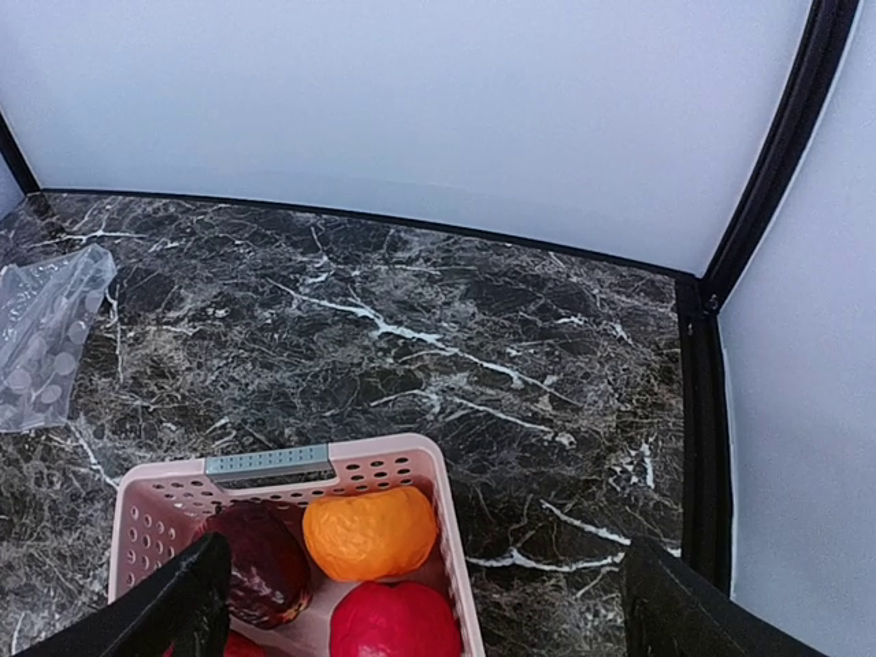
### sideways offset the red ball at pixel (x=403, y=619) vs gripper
0.012 meters to the left, more or less.

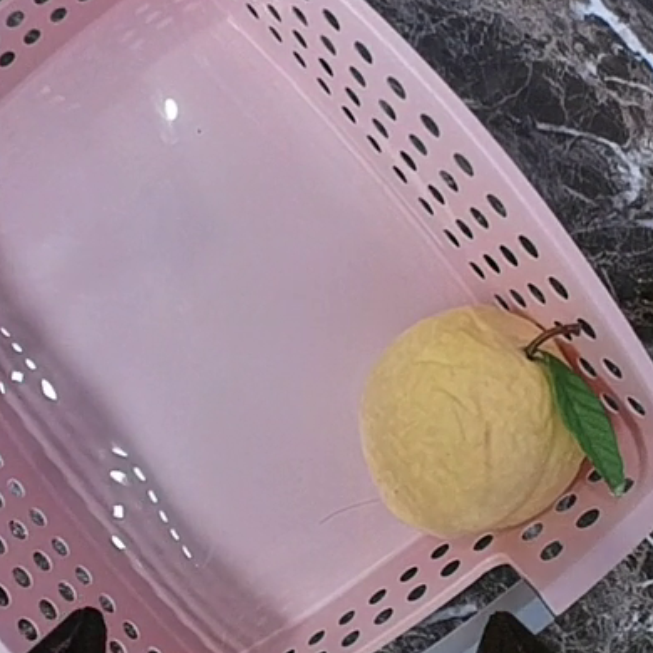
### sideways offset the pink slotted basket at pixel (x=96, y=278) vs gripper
0.081 meters to the left, more or less.

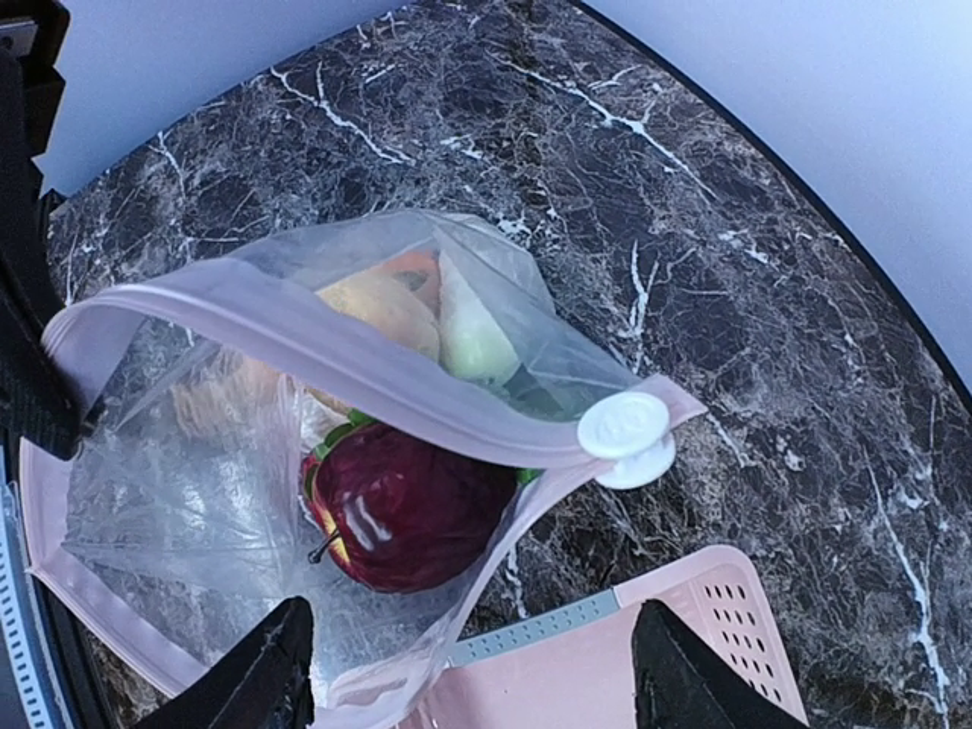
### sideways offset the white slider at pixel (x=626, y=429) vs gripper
0.026 meters to the right, more or less.

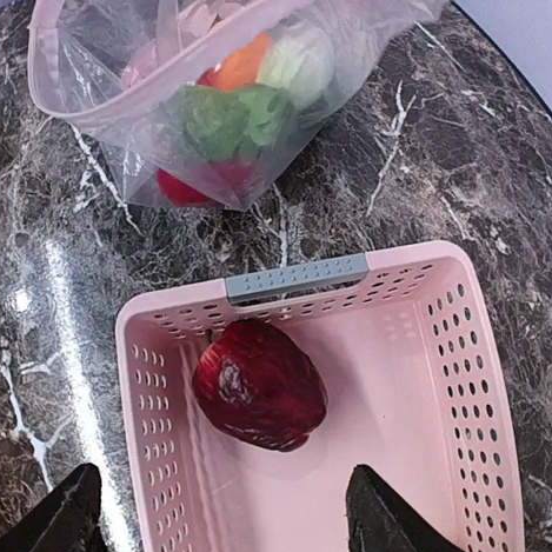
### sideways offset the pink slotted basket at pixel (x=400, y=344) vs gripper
0.129 meters to the right, more or less.

